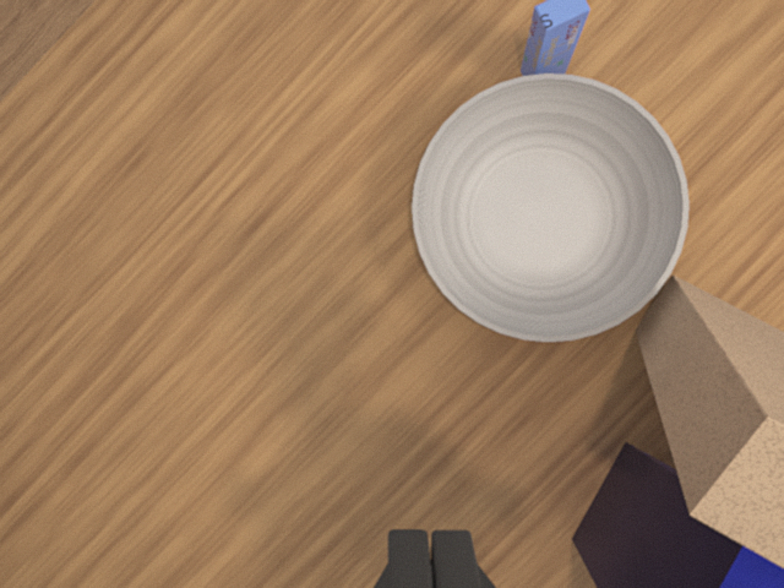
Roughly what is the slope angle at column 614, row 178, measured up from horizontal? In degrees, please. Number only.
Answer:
35
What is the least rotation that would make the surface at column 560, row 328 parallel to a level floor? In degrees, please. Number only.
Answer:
62
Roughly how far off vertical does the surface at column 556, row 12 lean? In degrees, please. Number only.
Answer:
90
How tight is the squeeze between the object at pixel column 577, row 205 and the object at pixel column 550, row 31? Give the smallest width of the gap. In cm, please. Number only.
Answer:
0.5
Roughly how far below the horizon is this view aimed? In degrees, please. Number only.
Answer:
83
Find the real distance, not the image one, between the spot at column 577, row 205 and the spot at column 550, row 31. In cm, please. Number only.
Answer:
10.2
